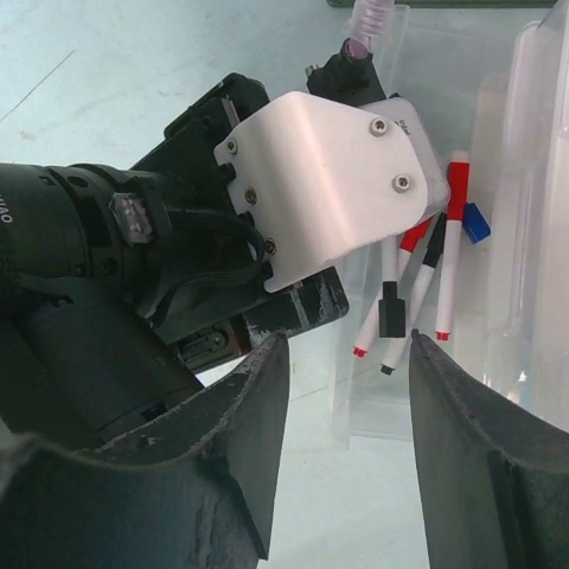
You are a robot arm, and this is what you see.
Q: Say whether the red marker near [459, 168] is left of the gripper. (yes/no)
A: no
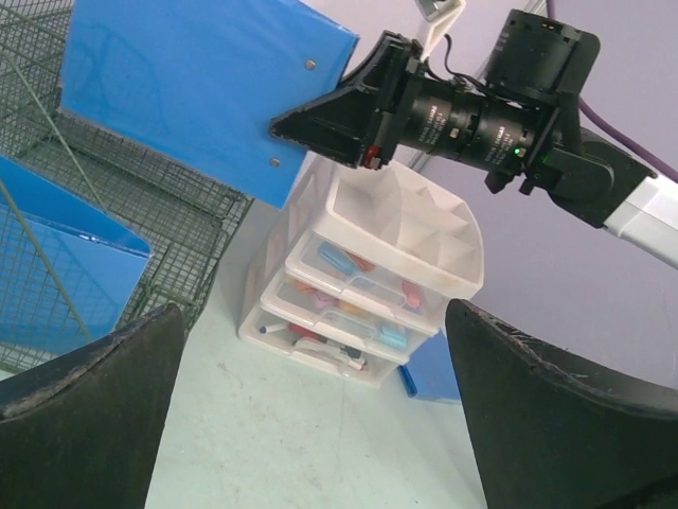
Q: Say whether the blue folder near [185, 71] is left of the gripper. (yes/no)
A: yes
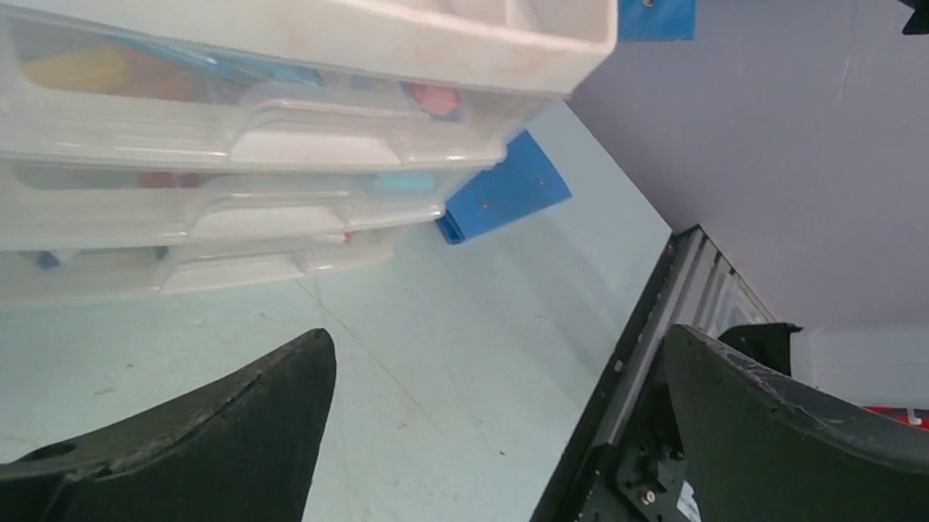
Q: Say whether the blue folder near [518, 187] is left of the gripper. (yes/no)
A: no
